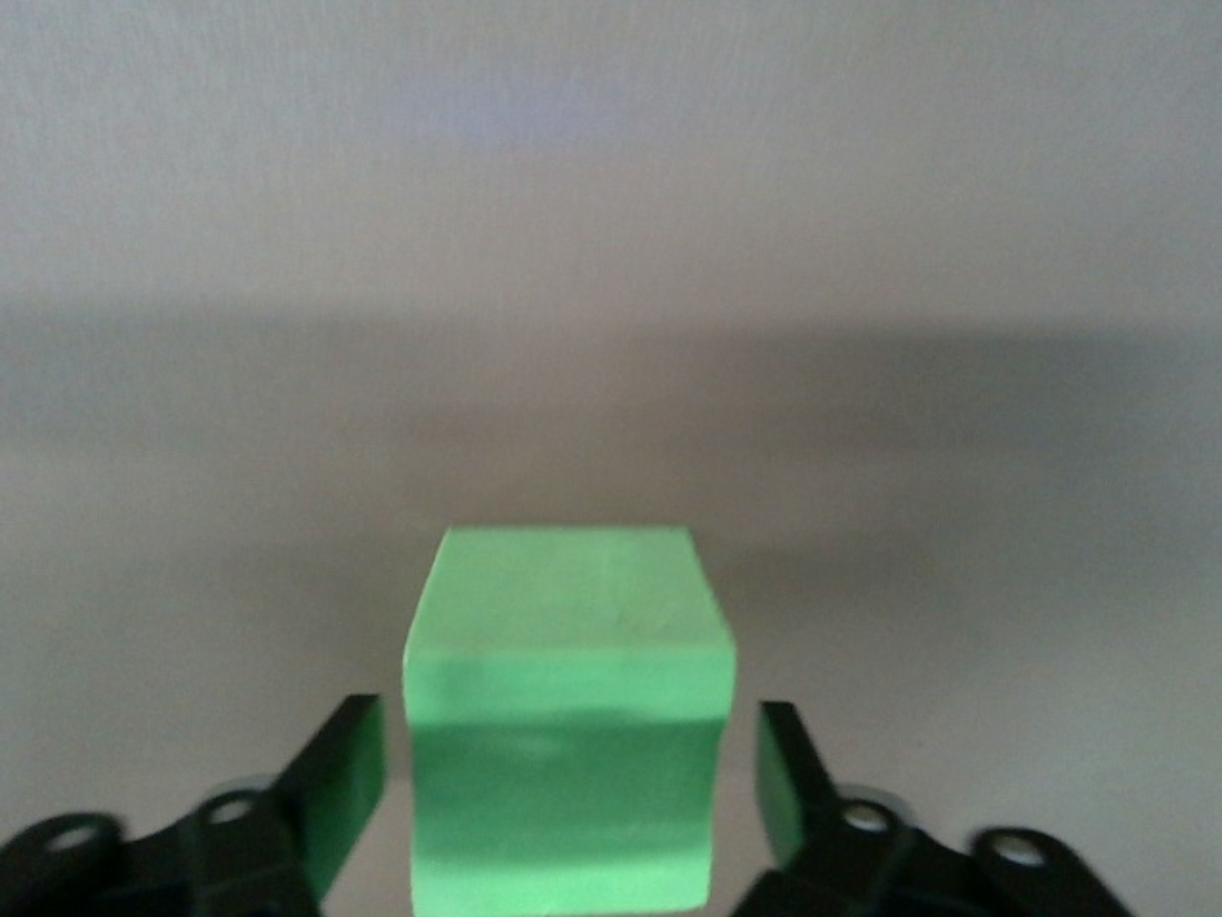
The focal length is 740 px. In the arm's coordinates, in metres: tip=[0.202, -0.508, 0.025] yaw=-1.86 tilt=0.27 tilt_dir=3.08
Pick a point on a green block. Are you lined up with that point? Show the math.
Green block: pixel (569, 654)
Going straight down, the gripper lands at: (570, 746)
Offset right in the image ~ 0.002 m
Offset up in the image ~ 0.042 m
Image right, in the arm's axes = (cos(yaw), sin(yaw)) = (cos(-1.86), sin(-1.86)) = (-0.285, -0.958)
Image up, in the arm's axes = (-sin(yaw), cos(yaw)) = (0.958, -0.285)
Move = offset right * image right + offset up * image up = 0.002 * (-0.285, -0.958) + 0.042 * (0.958, -0.285) = (0.040, -0.014) m
Goal = tip + move = (0.202, -0.508) + (0.040, -0.014) = (0.242, -0.522) m
Distance to move = sqrt(0.040**2 + (-0.014)**2) = 0.042 m
Lined up (within 0.02 m)? 0.042 >= 0.02, so no
